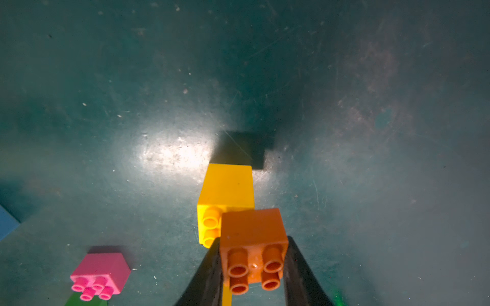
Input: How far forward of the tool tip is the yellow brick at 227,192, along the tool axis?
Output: Roughly 1.8 cm.
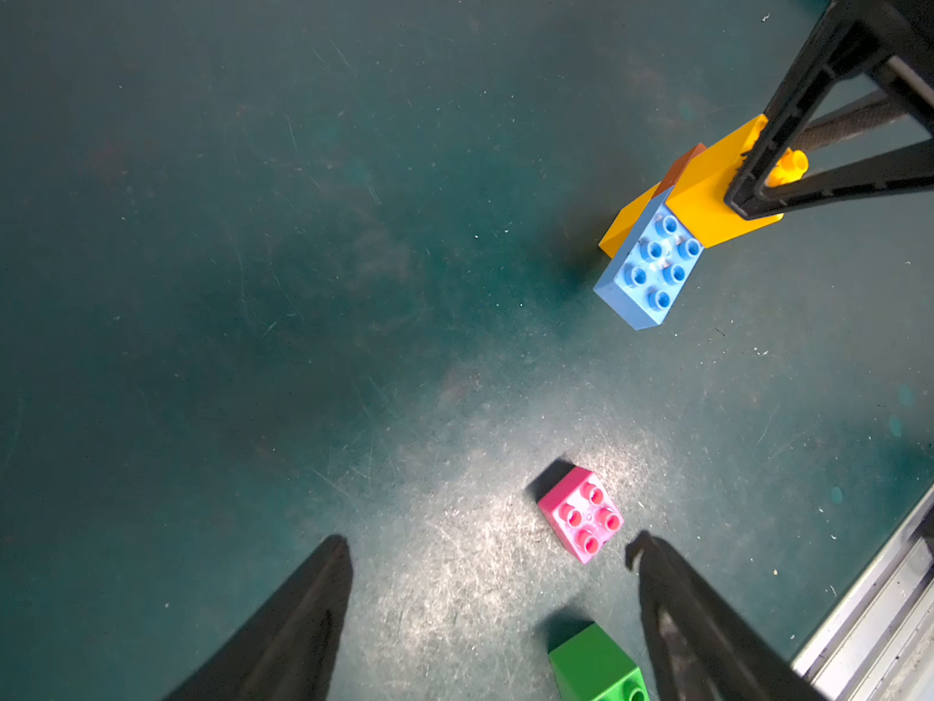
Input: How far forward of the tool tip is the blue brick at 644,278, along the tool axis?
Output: Roughly 10.9 cm.
